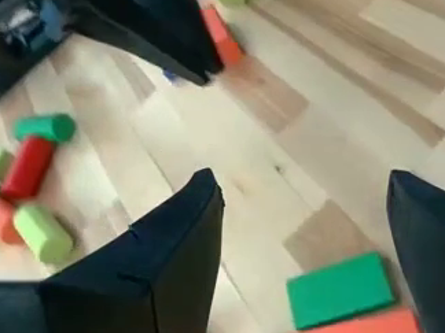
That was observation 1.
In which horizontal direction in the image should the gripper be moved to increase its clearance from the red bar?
right

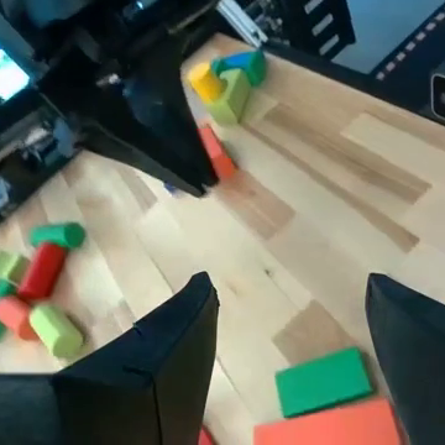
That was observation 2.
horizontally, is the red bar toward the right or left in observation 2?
left

